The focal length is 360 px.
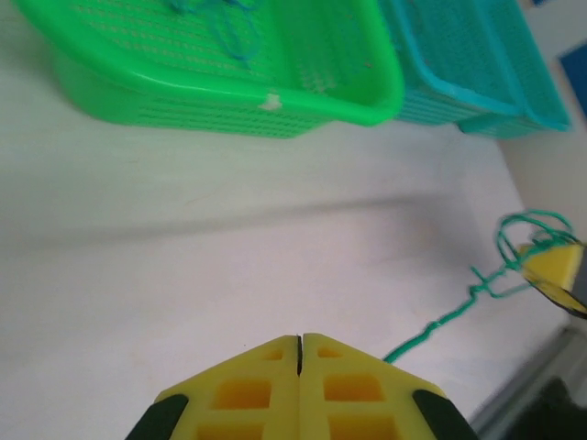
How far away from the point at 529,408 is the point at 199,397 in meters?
0.52

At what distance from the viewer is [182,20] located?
29.1 cm

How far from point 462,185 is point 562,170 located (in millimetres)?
295

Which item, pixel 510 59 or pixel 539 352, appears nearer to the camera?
pixel 539 352

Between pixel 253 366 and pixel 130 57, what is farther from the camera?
pixel 130 57

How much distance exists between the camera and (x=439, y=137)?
0.53 metres

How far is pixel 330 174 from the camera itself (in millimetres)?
352

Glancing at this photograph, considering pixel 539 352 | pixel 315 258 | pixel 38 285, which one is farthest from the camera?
pixel 539 352

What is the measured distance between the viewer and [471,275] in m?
0.46

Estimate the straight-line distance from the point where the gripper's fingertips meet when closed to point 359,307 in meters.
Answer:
0.24

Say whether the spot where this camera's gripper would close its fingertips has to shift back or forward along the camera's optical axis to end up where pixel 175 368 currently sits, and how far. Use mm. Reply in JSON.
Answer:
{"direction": "forward", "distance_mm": 118}

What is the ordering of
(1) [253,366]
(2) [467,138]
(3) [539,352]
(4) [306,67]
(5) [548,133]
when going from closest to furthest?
(1) [253,366], (4) [306,67], (3) [539,352], (2) [467,138], (5) [548,133]

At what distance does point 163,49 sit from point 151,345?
212 millimetres

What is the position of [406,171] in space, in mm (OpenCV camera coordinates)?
(138, -58, 441)

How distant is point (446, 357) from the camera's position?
37.3cm

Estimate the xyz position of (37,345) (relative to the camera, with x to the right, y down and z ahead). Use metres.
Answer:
(-0.126, 0.062, 0.176)

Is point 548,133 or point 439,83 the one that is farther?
point 548,133

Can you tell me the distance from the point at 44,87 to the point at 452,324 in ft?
1.39

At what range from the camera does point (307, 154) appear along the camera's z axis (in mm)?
341

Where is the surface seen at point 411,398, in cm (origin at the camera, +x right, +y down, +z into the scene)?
(2.0, 3.1, 6.1)

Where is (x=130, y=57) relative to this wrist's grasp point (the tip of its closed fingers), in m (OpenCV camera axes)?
(-0.069, -0.102, 0.054)

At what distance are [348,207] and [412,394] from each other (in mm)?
295

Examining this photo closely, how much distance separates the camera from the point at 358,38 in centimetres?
30.4

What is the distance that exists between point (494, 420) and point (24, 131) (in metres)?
0.50

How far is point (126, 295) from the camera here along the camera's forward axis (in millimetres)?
207

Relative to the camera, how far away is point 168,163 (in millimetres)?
250

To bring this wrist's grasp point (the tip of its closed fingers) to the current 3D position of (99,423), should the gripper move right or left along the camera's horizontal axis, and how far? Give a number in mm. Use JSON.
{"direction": "left", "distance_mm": 100}
